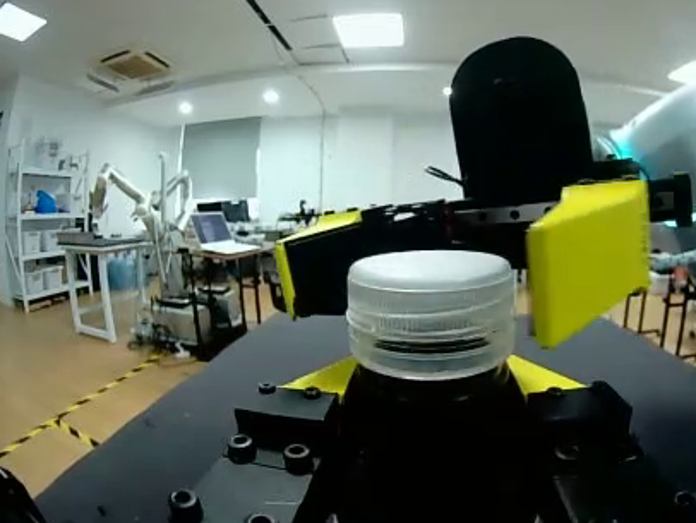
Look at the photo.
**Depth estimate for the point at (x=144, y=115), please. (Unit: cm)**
Its depth is about 330.2 centimetres.

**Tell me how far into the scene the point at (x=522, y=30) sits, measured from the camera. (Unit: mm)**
Approximately 1877 millimetres.

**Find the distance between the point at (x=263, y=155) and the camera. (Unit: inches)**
142.5 inches.

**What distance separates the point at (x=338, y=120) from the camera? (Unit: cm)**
Around 347.8 centimetres.

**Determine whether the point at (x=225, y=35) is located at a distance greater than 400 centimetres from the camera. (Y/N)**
N.

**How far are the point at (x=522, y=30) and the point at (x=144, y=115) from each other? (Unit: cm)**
Roughly 371.2 centimetres.

